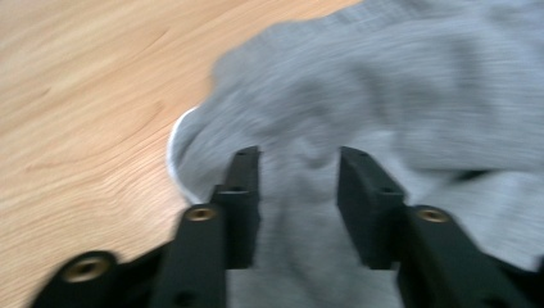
<question>please estimate depth for the spot at column 381, row 14</question>
<answer>approximately 185 millimetres</answer>
<question>which of the spot at column 459, row 40 and the spot at column 372, row 16 does the camera see from farther away</question>
<answer>the spot at column 372, row 16</answer>
<question>What's the distance from my viewpoint to the spot at column 350, row 27?</question>
<answer>approximately 185 millimetres</answer>
<question>So how far away from us is the spot at column 170, row 132 in this picture?</question>
<answer>approximately 179 millimetres</answer>
<question>Determine the distance from the spot at column 459, row 40 to the spot at column 198, row 176.</question>
<answer>approximately 170 millimetres</answer>
<question>If I'm looking through this camera, how far away is the spot at column 290, row 107?</question>
<answer>approximately 164 millimetres</answer>
